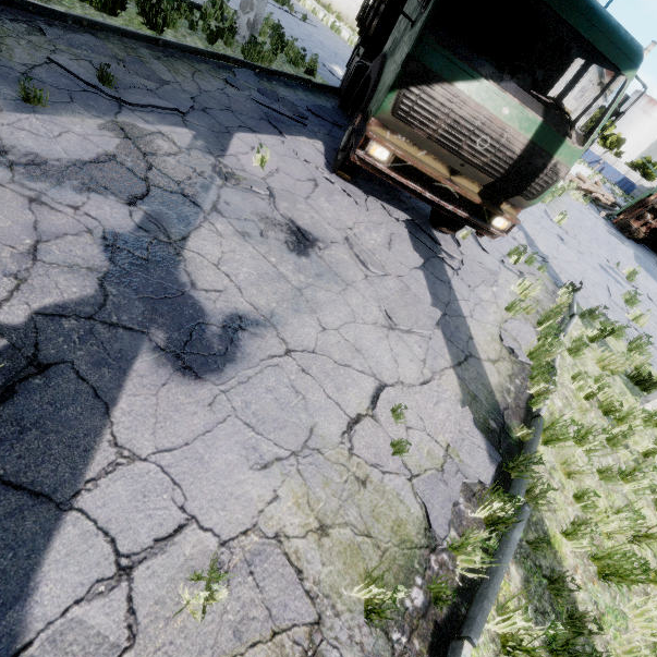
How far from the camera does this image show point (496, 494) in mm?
3218

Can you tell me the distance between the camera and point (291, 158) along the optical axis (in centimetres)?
618

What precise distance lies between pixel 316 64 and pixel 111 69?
7726 millimetres

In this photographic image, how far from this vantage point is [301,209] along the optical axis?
5174 mm

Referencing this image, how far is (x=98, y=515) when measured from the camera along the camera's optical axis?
2006 millimetres

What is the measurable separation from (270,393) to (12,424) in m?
1.67

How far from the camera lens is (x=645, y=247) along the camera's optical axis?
24742 mm

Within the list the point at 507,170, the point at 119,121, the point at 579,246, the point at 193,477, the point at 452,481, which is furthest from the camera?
the point at 579,246

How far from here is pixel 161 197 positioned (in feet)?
12.9

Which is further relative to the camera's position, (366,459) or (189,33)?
(189,33)

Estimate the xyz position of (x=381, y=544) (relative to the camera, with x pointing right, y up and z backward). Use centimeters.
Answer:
(40, -164, -268)

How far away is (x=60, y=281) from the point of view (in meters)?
2.75

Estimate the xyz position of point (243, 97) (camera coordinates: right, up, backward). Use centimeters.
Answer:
(-170, 461, -688)

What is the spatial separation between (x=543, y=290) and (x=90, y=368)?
8950 mm

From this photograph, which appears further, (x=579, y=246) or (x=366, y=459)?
(x=579, y=246)

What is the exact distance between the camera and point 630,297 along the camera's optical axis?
11.1 m

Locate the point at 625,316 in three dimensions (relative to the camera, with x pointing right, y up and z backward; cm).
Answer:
(882, 36, -1034)

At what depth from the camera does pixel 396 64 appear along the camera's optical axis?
4508mm

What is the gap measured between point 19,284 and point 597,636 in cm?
556

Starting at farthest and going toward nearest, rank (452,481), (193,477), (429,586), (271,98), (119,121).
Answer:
(271,98), (119,121), (452,481), (429,586), (193,477)

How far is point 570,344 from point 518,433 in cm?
371

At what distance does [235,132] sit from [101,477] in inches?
219

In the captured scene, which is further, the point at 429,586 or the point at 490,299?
the point at 490,299
